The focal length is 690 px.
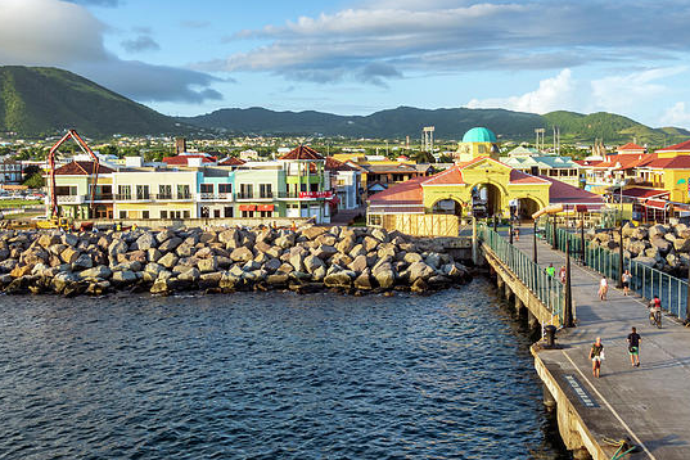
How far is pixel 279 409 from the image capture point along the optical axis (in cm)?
3608

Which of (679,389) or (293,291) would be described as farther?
(293,291)

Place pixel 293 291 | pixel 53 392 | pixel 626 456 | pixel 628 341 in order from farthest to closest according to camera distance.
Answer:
pixel 293 291, pixel 53 392, pixel 628 341, pixel 626 456

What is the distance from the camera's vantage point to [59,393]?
131ft

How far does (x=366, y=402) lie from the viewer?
36575 mm

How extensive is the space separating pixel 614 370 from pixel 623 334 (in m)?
6.60

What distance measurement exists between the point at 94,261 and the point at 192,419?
45.7 metres

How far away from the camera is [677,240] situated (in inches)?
3037

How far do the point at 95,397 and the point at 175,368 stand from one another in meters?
5.86

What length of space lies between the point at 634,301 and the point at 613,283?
7.14m

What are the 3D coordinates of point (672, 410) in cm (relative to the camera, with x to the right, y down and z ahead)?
(1247, 688, 2554)

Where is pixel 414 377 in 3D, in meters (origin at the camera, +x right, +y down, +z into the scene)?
(4.12, 8.65, 40.55)

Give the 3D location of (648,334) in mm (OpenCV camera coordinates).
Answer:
(16533, 5729, 36695)

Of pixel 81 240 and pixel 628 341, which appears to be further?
pixel 81 240

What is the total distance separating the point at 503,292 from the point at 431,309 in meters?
10.2

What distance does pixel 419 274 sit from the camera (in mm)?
68934

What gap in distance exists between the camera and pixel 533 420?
108 ft

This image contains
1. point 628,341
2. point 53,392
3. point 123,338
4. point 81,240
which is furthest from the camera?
point 81,240

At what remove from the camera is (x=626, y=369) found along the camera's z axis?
30.9 metres

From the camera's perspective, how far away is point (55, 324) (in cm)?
5730

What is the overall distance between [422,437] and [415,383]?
25.2 ft

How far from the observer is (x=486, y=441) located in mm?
30887

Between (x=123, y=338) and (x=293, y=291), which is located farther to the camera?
(x=293, y=291)
